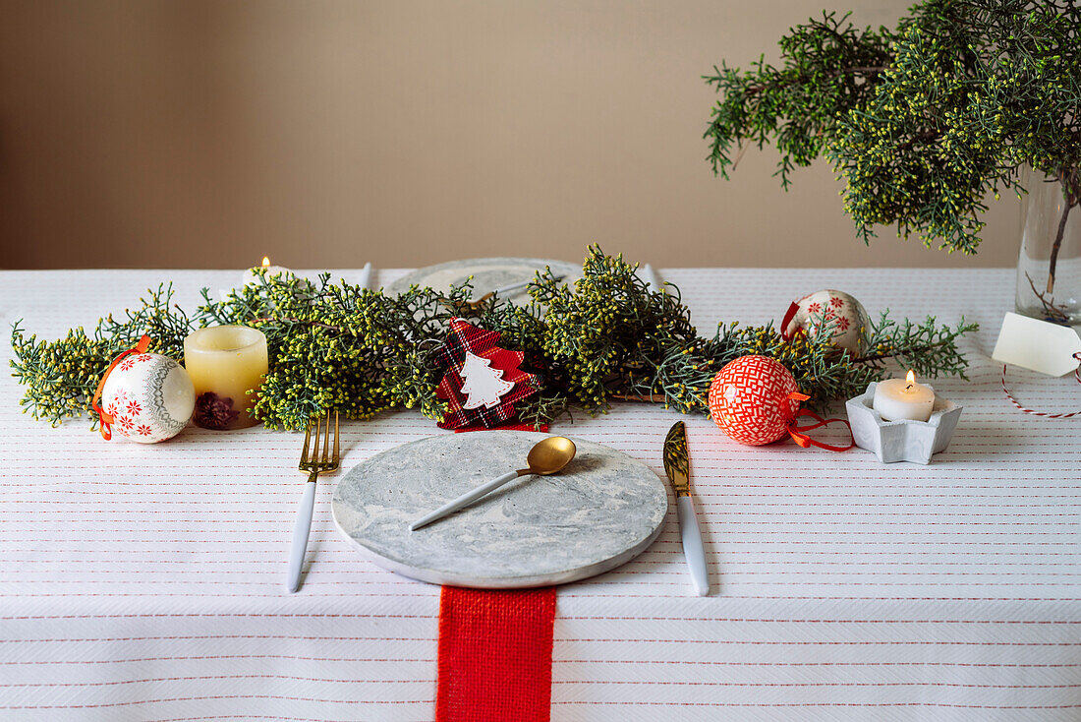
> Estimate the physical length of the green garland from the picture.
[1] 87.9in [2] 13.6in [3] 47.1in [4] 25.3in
4
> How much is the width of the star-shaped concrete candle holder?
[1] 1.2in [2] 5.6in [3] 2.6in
3
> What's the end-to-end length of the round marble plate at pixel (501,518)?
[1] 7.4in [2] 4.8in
1
